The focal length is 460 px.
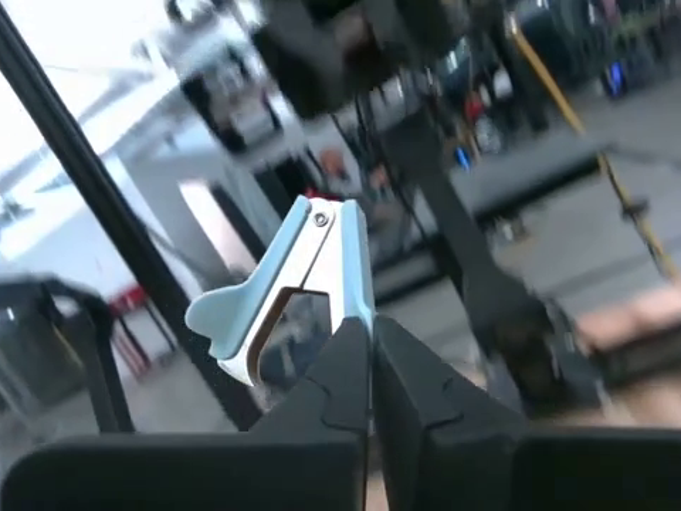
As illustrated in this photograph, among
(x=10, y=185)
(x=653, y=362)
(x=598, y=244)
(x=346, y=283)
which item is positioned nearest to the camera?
(x=346, y=283)

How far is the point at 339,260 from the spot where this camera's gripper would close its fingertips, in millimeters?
27

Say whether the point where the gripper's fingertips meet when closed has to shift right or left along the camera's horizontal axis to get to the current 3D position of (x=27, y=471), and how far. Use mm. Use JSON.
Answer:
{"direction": "left", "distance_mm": 30}

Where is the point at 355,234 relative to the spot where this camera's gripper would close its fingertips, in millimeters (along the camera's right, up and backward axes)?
(-3, 25, -17)

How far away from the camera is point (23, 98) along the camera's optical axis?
533 mm

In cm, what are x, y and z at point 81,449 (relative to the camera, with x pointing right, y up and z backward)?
(-1.9, -1.4, -3.3)

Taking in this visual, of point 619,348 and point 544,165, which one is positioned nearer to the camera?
point 619,348

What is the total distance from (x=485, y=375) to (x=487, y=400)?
0.607 m

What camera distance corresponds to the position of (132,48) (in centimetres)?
376.9

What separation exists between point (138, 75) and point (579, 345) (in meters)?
4.269

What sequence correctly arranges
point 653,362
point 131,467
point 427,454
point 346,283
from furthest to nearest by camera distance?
point 653,362
point 346,283
point 427,454
point 131,467

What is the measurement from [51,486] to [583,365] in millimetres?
607

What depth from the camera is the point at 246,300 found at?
13.6 centimetres

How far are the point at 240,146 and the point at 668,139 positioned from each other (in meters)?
4.634

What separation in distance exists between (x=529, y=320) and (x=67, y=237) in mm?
4731

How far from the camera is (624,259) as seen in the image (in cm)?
255.4

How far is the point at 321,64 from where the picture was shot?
225mm

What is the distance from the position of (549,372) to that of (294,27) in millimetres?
482

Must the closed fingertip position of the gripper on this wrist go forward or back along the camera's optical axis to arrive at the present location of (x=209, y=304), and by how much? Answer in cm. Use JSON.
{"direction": "forward", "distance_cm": 3.6}

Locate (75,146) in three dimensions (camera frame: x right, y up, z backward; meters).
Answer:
(-0.321, 0.132, -0.545)

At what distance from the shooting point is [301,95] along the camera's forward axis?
0.764 feet

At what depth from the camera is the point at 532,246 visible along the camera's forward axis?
11.019 feet

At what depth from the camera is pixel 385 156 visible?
0.583m

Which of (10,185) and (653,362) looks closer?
(653,362)

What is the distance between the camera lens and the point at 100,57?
363.5 cm

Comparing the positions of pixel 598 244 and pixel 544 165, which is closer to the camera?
pixel 544 165

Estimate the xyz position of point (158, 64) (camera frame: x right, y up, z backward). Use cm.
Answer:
(-159.6, 166.9, -396.1)
